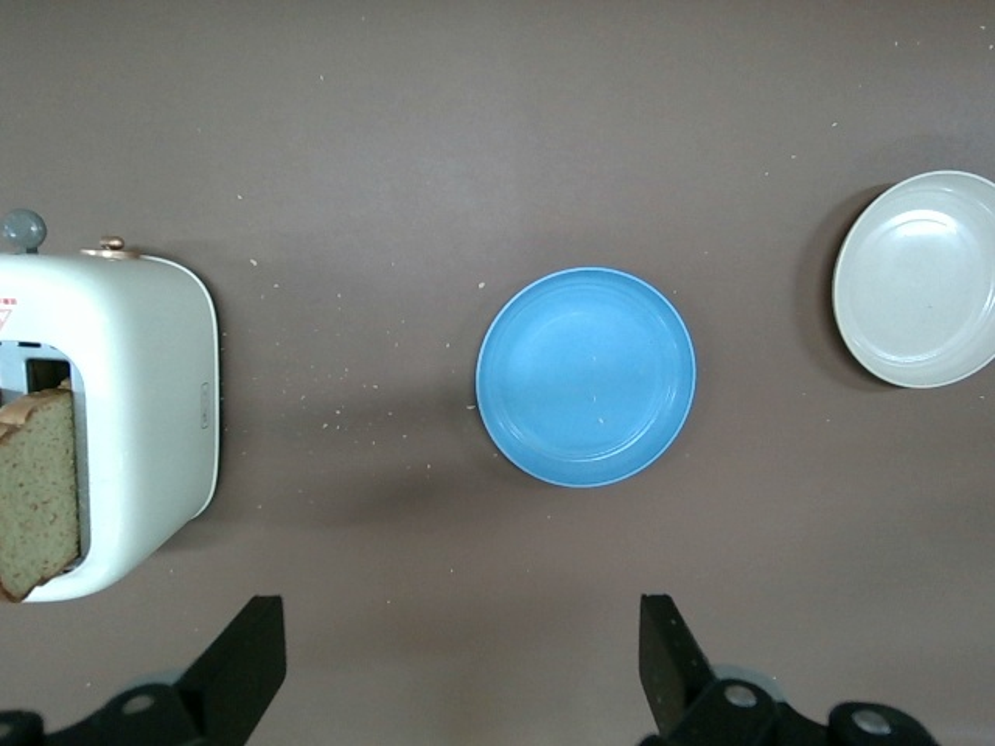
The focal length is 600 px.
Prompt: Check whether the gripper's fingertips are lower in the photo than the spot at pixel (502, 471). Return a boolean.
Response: True

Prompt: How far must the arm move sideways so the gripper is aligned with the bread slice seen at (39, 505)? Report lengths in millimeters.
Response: 258 left

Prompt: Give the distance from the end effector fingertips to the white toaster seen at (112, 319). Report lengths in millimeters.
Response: 321

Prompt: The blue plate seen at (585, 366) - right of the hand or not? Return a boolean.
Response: True

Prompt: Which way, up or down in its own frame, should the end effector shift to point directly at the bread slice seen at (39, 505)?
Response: down

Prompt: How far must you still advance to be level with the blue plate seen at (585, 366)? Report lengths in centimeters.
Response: 39.2

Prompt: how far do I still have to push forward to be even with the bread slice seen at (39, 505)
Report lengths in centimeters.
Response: 17.9

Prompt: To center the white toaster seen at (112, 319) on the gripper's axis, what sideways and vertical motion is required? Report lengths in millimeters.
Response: 229 left / 81 up

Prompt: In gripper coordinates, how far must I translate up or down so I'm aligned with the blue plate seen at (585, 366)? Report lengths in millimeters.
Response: 41 up

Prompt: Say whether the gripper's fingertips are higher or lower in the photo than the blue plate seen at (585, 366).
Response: Lower

